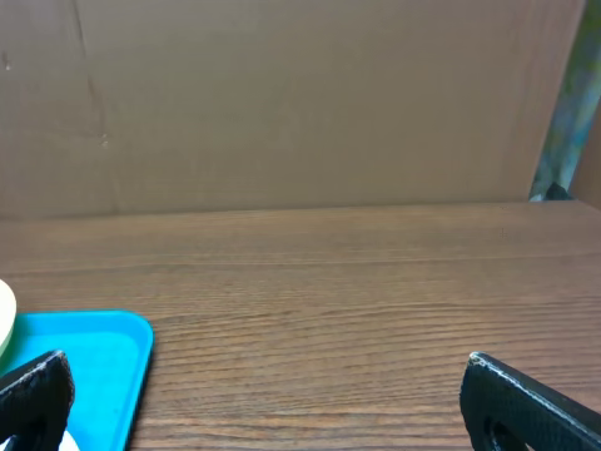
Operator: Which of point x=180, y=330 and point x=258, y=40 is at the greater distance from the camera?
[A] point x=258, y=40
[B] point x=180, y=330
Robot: [A] point x=258, y=40
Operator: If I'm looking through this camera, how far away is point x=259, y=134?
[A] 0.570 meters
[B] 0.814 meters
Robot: [A] 0.570 meters
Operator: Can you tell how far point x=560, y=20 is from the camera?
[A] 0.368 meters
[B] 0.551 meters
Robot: [B] 0.551 meters
